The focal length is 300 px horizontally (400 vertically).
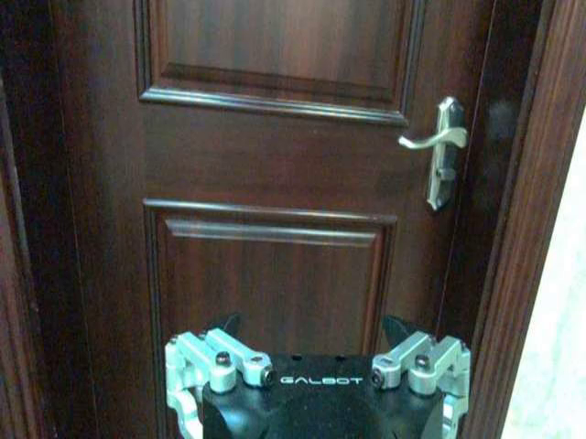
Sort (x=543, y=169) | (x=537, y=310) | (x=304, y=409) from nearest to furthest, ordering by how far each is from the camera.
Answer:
(x=304, y=409), (x=543, y=169), (x=537, y=310)

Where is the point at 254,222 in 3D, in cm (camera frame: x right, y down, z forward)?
(-7.6, 0.0, 53.2)

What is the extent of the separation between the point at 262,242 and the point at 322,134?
0.179 metres

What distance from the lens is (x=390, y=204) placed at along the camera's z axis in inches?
21.39

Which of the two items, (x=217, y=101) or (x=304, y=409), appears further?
(x=217, y=101)

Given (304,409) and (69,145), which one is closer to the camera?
(304,409)

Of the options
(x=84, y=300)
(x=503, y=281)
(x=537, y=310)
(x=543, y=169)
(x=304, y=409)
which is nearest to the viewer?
(x=304, y=409)

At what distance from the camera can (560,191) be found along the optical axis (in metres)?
0.428

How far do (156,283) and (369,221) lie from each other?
0.400 m

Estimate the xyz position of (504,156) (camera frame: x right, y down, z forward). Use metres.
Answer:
(0.318, -0.075, 0.451)

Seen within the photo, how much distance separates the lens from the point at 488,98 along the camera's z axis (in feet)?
1.586

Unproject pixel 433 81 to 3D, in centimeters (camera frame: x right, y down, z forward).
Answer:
(23.2, -17.9, 50.2)

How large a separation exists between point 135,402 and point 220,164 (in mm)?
410

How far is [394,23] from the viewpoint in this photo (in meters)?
0.479

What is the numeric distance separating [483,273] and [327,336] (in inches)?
11.43

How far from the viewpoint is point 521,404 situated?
542 millimetres

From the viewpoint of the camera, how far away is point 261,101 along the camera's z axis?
1.605 ft

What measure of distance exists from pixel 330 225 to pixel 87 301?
45.4 centimetres

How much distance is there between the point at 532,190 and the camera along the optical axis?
0.434 meters

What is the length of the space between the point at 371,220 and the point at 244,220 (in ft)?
0.760

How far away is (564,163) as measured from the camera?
0.421 m

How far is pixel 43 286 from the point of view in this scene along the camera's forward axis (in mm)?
448
